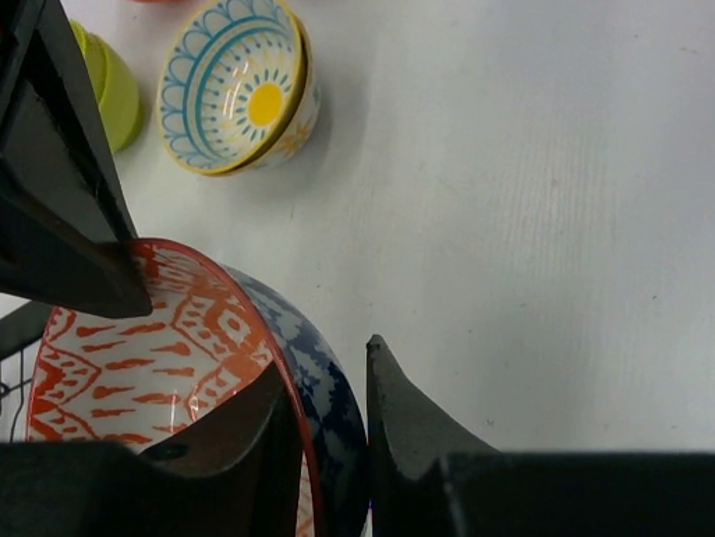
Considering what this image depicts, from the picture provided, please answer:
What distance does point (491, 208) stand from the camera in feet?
1.034

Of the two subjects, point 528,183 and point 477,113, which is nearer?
point 528,183

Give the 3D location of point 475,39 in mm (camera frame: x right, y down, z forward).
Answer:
(74, -143, 342)

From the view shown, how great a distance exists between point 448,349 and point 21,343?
0.362m

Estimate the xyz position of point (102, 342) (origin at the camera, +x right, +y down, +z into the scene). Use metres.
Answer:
(-0.077, 0.022, 0.164)

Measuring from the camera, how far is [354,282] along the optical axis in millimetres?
350

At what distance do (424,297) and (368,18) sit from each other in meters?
0.206

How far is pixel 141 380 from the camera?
17.1 centimetres

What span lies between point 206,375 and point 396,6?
0.308 m

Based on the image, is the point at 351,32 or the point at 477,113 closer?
the point at 477,113

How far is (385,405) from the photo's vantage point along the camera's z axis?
94 millimetres

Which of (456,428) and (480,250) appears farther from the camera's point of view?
(480,250)

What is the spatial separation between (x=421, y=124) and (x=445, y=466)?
1.098 feet

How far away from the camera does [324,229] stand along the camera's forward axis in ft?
1.213

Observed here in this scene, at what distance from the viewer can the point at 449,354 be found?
0.310 m

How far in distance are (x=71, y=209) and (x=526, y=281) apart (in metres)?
0.237

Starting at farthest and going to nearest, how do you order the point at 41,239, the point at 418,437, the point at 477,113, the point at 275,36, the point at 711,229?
the point at 275,36 → the point at 477,113 → the point at 711,229 → the point at 41,239 → the point at 418,437

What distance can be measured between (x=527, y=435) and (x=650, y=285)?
0.099 metres

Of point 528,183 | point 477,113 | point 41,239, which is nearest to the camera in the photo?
point 41,239

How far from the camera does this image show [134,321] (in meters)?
0.163

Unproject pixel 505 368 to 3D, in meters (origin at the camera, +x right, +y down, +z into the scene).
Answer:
(0.081, 0.055, 0.293)

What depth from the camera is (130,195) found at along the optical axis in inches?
18.75

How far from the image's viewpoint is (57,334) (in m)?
0.159
